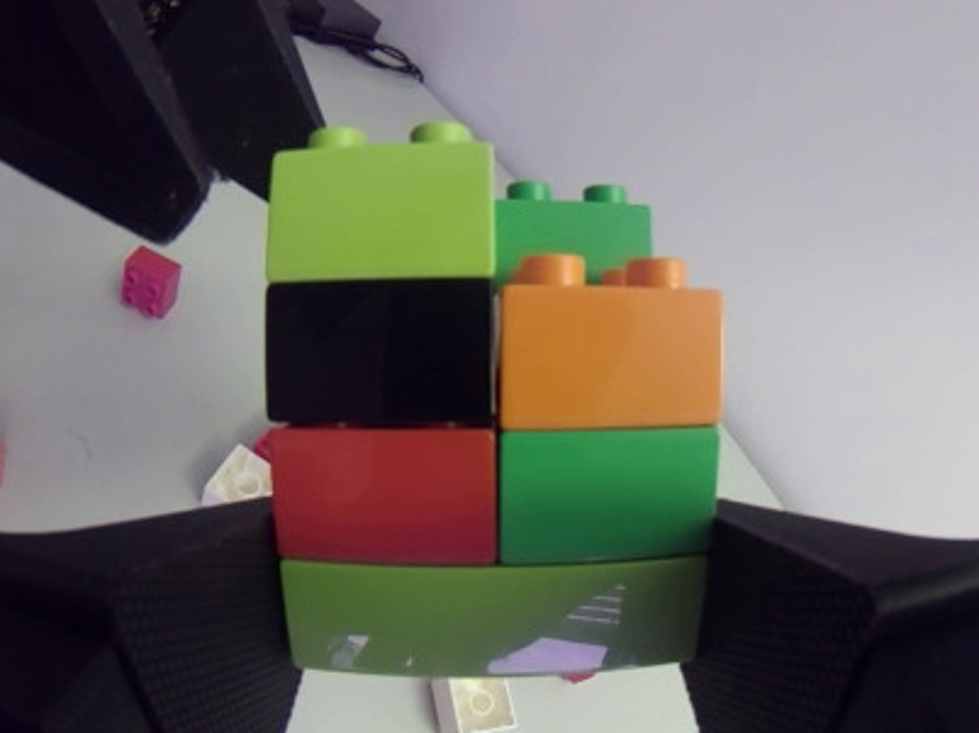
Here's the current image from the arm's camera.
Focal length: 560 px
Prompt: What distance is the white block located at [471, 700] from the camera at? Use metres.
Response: 0.222 metres.

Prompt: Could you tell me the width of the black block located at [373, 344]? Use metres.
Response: 0.020 metres.

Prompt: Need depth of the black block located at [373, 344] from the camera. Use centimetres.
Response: 7.8 centimetres.

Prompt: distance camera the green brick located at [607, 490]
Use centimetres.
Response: 8.0 centimetres.

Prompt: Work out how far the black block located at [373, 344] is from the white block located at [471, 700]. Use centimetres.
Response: 21.7 centimetres.

